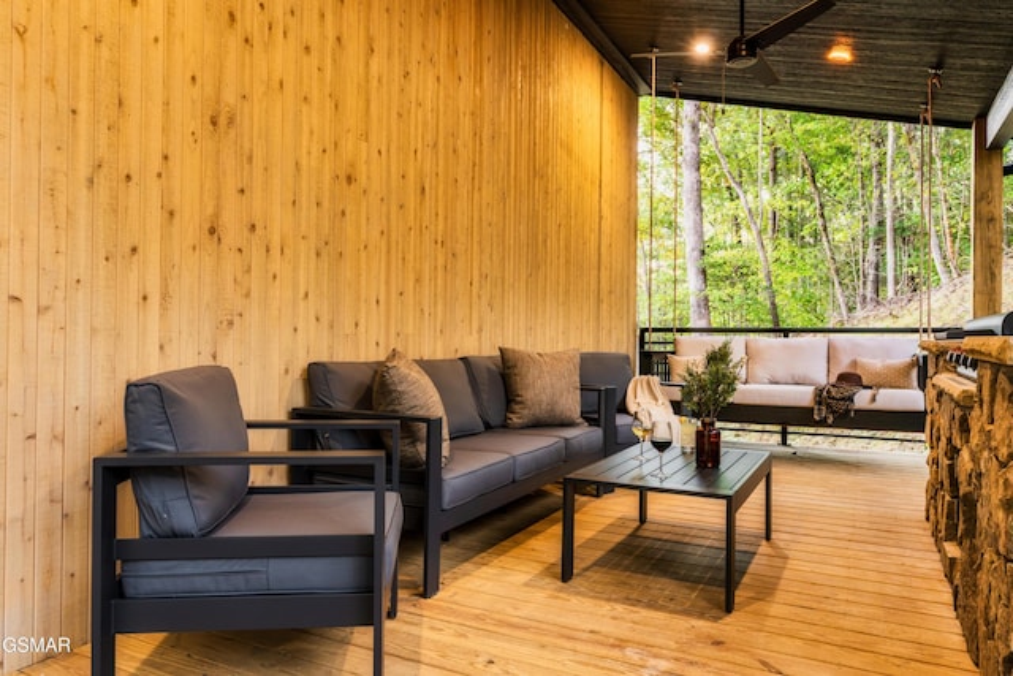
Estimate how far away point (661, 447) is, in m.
2.899
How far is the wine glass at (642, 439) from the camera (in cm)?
300.6
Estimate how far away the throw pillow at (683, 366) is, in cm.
635.9
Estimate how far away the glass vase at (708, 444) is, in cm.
308.4
